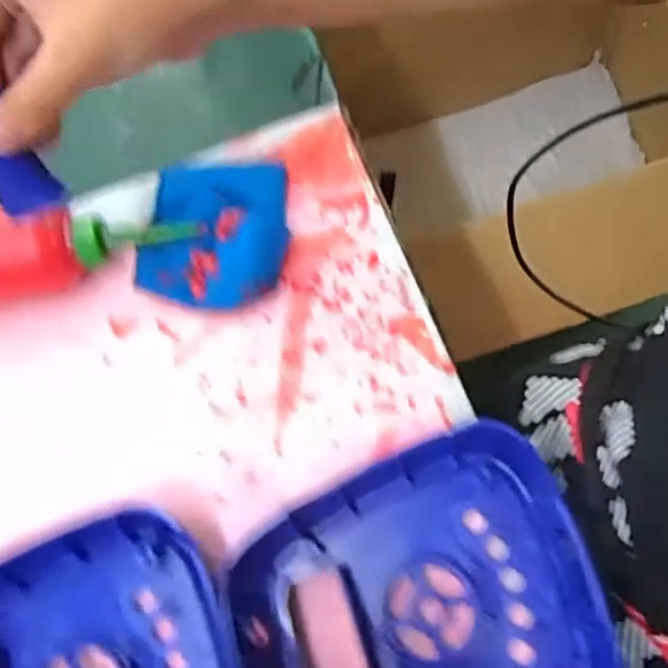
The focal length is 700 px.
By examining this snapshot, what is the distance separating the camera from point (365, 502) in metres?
0.391

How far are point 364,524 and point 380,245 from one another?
0.171 meters

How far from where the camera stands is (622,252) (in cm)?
88.9

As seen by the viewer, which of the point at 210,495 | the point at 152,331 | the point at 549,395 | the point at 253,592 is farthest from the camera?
the point at 549,395

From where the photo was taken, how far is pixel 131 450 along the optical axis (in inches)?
16.79

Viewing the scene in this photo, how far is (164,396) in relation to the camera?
43.8cm

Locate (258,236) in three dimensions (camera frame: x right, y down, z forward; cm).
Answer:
(-4.4, -5.9, 44.3)

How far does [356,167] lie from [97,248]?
0.539 ft

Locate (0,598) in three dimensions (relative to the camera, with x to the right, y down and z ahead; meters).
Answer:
(-0.177, 0.143, 0.402)

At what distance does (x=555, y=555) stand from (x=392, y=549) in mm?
88

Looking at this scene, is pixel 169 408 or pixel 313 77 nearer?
pixel 169 408

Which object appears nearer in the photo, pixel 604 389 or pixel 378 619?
pixel 378 619

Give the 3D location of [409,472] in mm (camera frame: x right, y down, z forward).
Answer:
(44, 79, 392)

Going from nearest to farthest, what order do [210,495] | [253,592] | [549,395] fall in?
1. [253,592]
2. [210,495]
3. [549,395]

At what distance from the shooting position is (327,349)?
0.428 m

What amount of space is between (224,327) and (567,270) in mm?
605

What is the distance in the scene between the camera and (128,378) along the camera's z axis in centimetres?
44.3

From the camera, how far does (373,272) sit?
17.20 inches

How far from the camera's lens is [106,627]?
39.3cm

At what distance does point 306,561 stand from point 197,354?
0.143m

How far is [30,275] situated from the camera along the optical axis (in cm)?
44.0

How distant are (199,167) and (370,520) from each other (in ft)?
0.804
